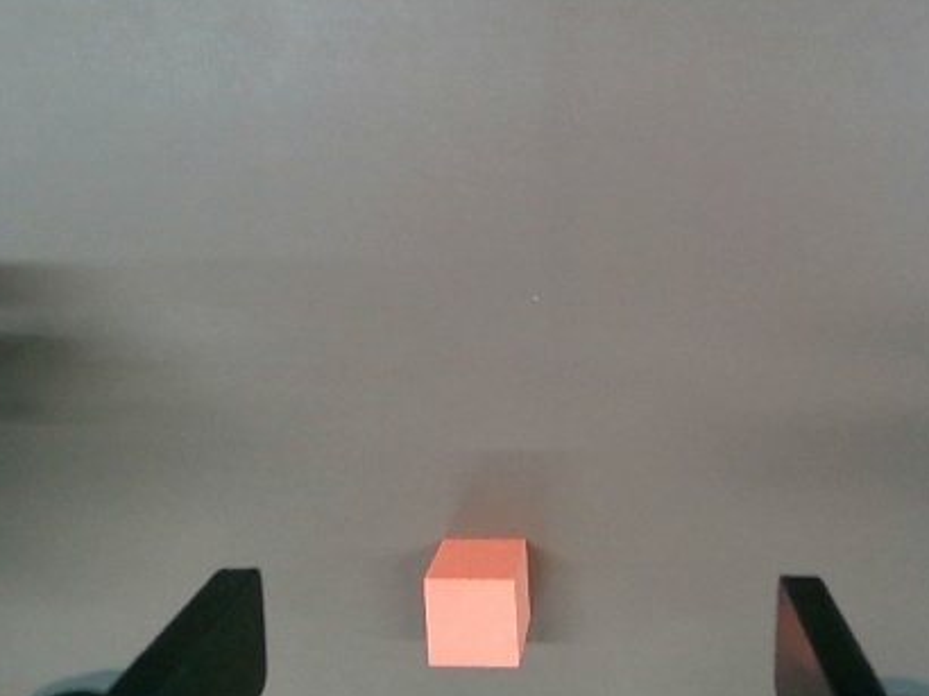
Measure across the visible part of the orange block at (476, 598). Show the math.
Physical size ~ 8.4 cm
Endpoints: (476, 538), (476, 667)
Size in pixels = 667 - 538 = 129 px
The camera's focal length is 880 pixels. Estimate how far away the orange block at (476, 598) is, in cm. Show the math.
Distance from the camera = focal length * physical size / size in pixels = 880 * 8.4 / 129 = 57.3 cm
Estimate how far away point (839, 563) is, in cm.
61.8
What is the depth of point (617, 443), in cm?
61.1
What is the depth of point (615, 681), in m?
0.642
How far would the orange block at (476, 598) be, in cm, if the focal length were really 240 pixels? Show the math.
Distance from the camera = focal length * physical size / size in pixels = 240 * 8.4 / 129 = 15.6 cm
